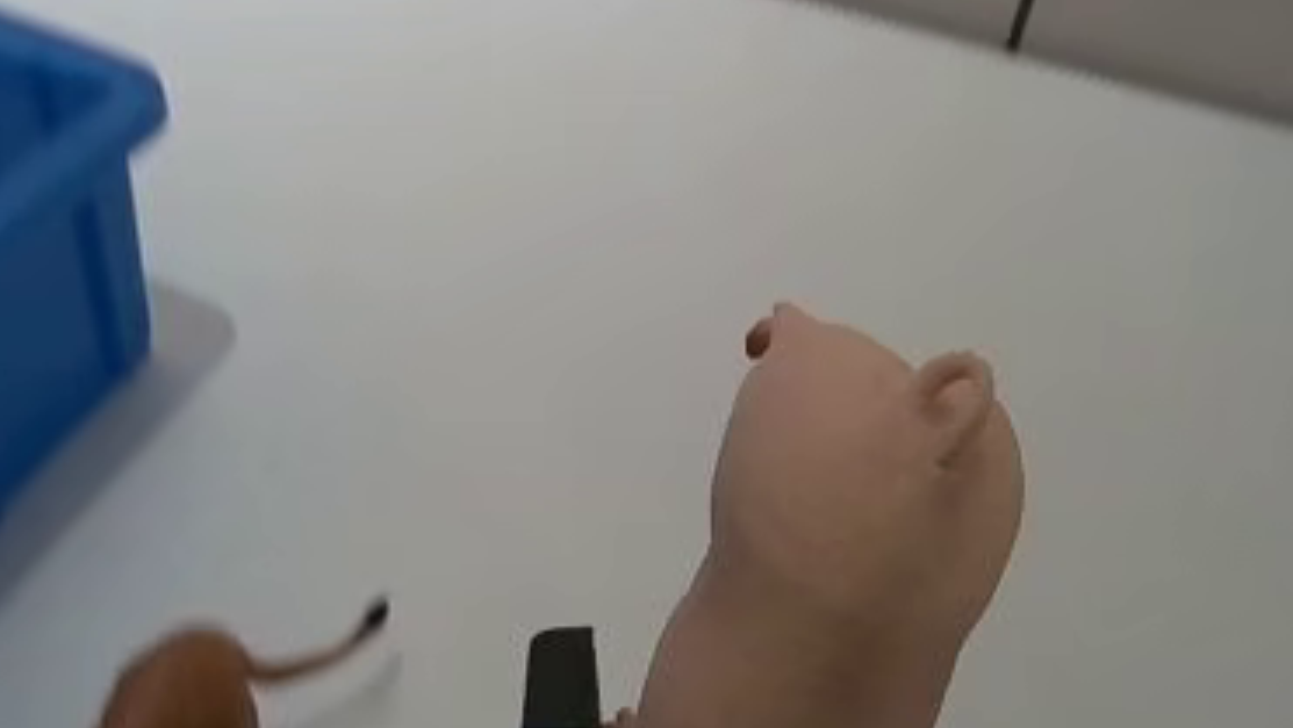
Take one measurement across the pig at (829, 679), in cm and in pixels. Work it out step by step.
Physical size ≈ 2.7 cm
Opposite edges: (668, 625), (936, 715)
Size in the image = √((936 - 668)² + (715 - 625)²) = 283 px
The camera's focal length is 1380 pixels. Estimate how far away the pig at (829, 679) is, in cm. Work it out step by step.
Depth = focal length · physical size / size in the image = 1380 · 2.7 / 283 = 13.2 cm
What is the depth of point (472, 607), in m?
0.277
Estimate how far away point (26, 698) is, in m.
0.249
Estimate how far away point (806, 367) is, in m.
0.131
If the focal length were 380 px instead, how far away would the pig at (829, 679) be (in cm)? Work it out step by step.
Depth = focal length · physical size / size in the image = 380 · 2.7 / 283 = 3.6 cm
